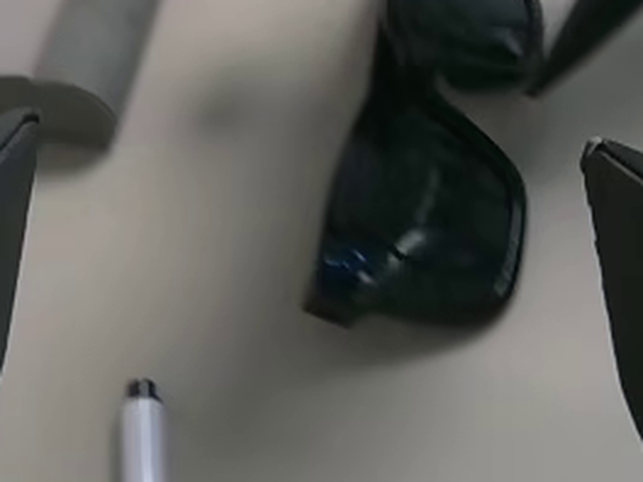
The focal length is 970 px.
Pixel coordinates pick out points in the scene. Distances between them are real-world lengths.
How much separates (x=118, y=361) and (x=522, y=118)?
135 mm

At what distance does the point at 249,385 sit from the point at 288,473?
0.075 feet

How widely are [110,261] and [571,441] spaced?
12.2 centimetres

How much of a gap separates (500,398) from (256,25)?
0.456 feet

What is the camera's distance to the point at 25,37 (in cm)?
29.9

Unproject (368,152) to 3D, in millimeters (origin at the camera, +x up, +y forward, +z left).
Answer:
(24, 261, -12)

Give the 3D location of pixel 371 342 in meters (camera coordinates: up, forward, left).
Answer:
(-0.024, 0.246, -0.012)

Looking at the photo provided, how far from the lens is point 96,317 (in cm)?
24.7

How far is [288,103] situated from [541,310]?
0.094 metres

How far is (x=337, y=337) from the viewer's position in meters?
0.246

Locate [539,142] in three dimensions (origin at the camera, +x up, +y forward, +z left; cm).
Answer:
(2.9, 28.1, -6.2)

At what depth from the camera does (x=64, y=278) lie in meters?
0.253

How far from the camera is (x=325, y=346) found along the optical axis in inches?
9.62

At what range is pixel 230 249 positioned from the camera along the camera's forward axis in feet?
0.849

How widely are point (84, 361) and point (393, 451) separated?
3.07 inches

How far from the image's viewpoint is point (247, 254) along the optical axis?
0.848 feet

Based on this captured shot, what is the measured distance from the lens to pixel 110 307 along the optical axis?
249 mm

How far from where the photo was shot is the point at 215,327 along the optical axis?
24.6 centimetres
